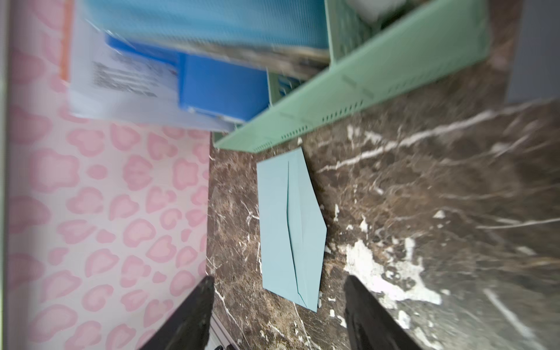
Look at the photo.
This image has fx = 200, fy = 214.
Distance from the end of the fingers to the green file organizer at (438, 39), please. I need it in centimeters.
Approx. 17.8 centimeters

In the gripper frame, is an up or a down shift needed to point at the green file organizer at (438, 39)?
Up

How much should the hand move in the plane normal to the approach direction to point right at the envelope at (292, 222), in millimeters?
22 millimeters right; 114 millimeters down

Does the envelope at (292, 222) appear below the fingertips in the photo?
No

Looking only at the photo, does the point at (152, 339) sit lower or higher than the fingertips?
Lower

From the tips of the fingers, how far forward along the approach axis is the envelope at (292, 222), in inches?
Approx. 7.3 inches

